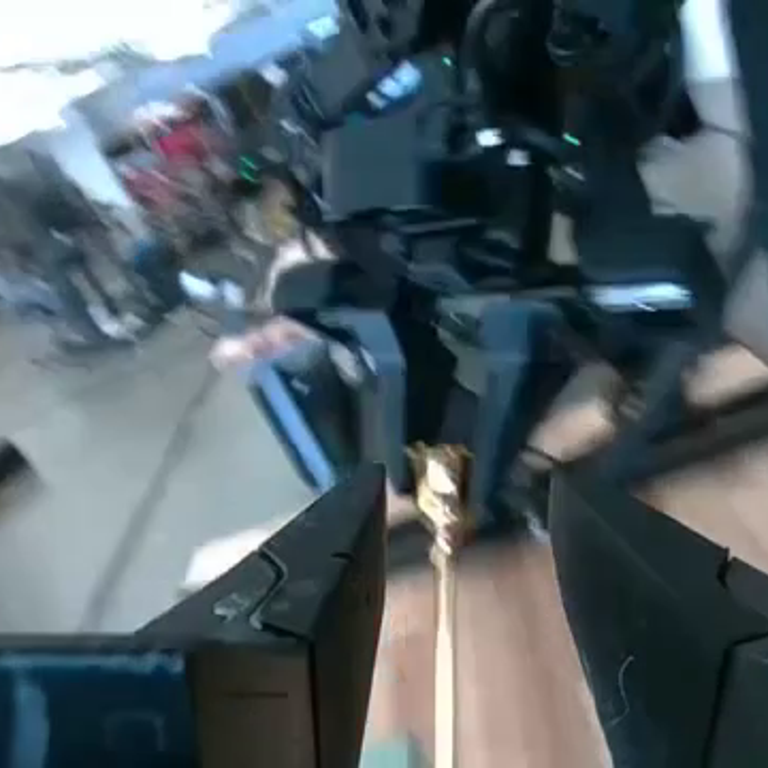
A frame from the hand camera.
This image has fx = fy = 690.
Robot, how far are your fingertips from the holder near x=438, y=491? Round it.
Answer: roughly 15 cm
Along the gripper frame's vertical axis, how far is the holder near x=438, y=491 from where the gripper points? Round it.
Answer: 7 cm down
